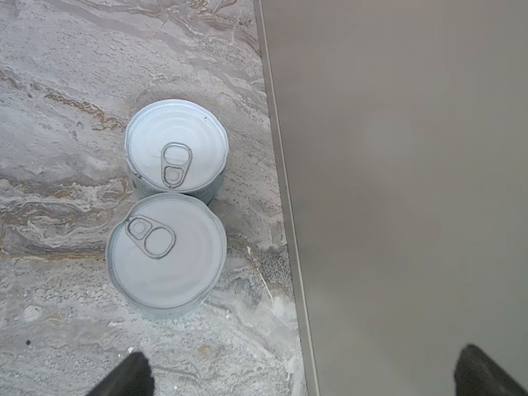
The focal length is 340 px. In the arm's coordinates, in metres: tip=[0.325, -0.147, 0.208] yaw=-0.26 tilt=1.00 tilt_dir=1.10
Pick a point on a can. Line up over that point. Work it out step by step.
Can: pixel (177, 141)
Spot straight below the gripper: (218, 373)
Gap right in the image ≈ -0.055 m
Gap up in the image ≈ 0.146 m
Image right, in the arm's axes = (cos(yaw), sin(yaw)) = (cos(-0.26), sin(-0.26)) = (0.966, -0.257)
Image up, in the arm's axes = (-sin(yaw), cos(yaw)) = (0.257, 0.966)
Move = gap right · image right + gap up · image up = -0.055 · (0.966, -0.257) + 0.146 · (0.257, 0.966) = (-0.016, 0.155) m
Target = tip + move = (0.325, -0.147) + (-0.016, 0.155) = (0.309, 0.008) m
Distance to move = √((-0.016)² + 0.155²) = 0.156 m
Lined up already (within 0.02 m)? 0.156 ≥ 0.02, so no
